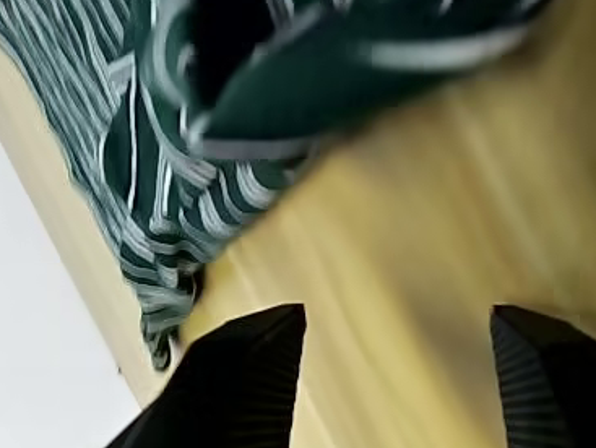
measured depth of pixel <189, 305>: 28.5 cm.
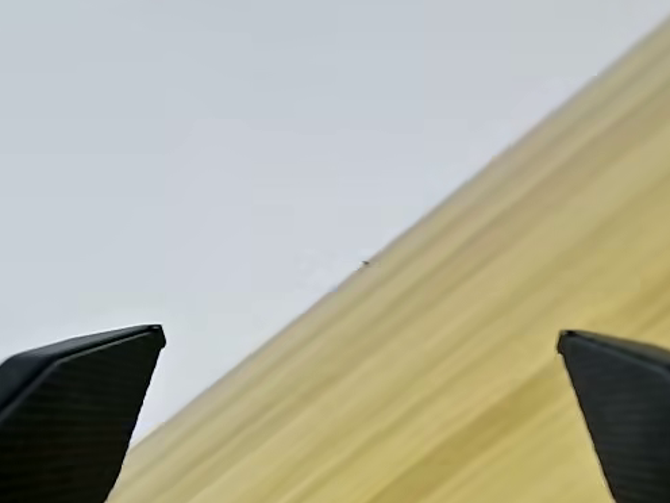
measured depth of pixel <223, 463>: 48.7 cm.
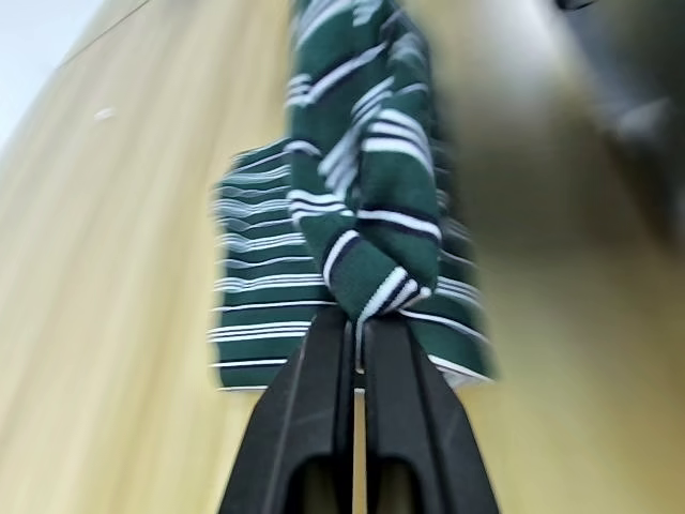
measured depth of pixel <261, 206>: 24.3 cm.
